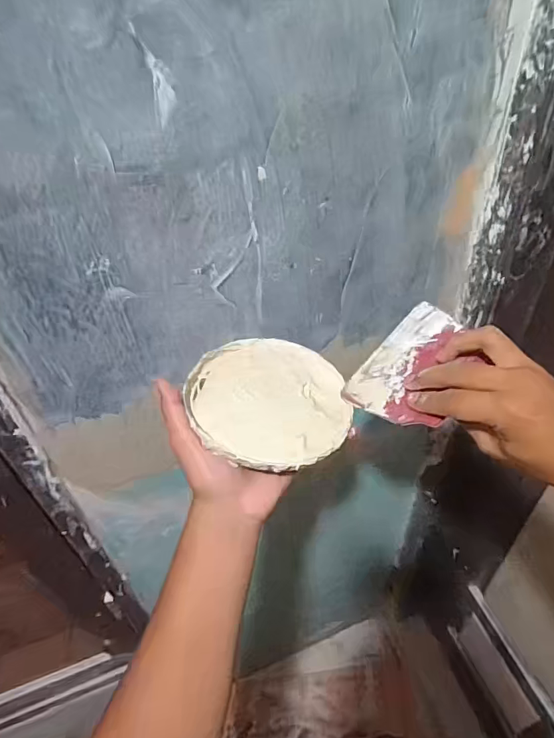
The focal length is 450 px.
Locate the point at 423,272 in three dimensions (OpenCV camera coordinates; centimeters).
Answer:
(18.9, -12.5, 55.5)

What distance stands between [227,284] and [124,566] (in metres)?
0.52

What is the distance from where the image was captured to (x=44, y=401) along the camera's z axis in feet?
1.68

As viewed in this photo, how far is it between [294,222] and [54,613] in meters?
1.54

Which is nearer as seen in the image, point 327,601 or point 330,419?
point 330,419

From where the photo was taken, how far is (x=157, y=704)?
12.97 inches

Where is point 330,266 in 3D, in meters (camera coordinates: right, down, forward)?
(0.063, -0.121, 0.511)

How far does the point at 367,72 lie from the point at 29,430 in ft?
1.68

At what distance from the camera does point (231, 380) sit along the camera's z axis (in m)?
0.43

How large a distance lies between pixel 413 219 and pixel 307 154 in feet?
0.52

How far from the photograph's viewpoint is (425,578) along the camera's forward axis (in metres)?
1.32

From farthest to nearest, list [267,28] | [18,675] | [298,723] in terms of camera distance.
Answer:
1. [18,675]
2. [298,723]
3. [267,28]

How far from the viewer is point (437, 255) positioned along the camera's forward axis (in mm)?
548

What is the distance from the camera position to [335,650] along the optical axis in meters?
1.32

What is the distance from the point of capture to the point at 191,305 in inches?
19.23

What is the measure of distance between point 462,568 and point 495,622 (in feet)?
0.37

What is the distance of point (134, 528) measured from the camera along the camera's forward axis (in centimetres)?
70.9

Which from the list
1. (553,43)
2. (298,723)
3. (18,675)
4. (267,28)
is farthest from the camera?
(18,675)

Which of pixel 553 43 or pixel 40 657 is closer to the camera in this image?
pixel 553 43

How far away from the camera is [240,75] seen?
0.36 metres

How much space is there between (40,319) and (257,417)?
235 mm

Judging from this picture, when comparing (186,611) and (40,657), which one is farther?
(40,657)

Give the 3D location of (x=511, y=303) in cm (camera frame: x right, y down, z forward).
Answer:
(32.0, -9.1, 58.8)
